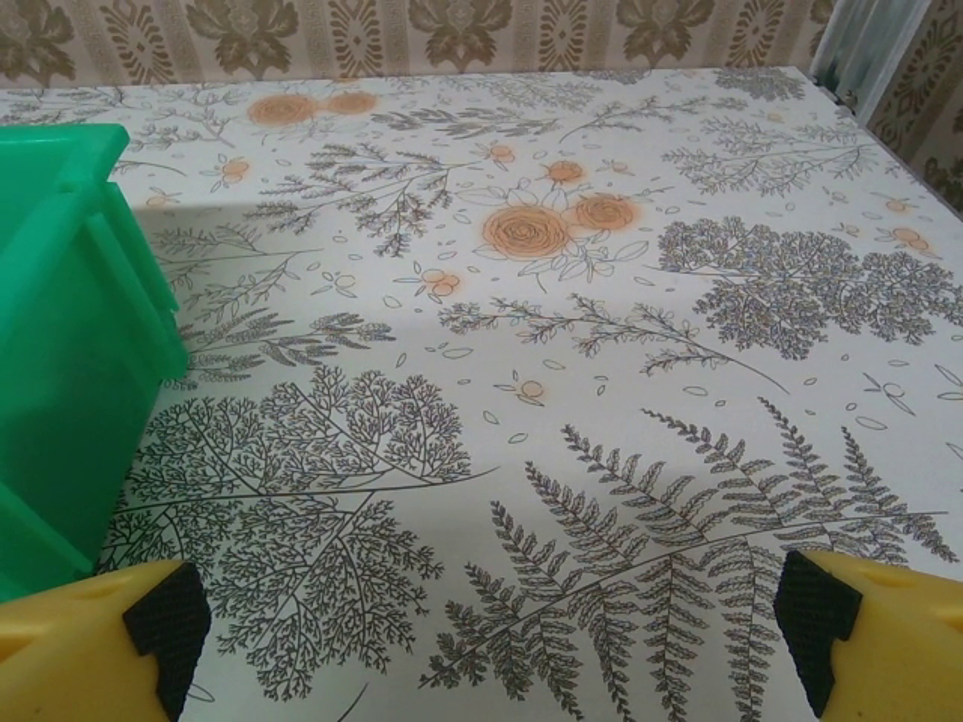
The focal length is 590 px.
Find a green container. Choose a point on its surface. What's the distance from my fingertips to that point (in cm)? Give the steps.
Where the fingertips would meet: at (493, 584), depth ~ 9.3 cm
Green container: at (92, 345), depth ~ 15.9 cm
Forward = object depth - fingertip depth = 15.9 - 9.3 = 6.6 cm
Right of the fingertips ~ -10.9 cm
Down from the fingertips ~ -4.0 cm
Distance = sqrt(forward**2 + right**2 + down**2) = sqrt(6.6**2 + (-10.9)**2 + (-4.0)**2) = 13.4 cm
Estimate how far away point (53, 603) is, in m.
0.07
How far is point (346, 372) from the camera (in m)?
0.21
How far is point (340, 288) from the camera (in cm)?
24.4
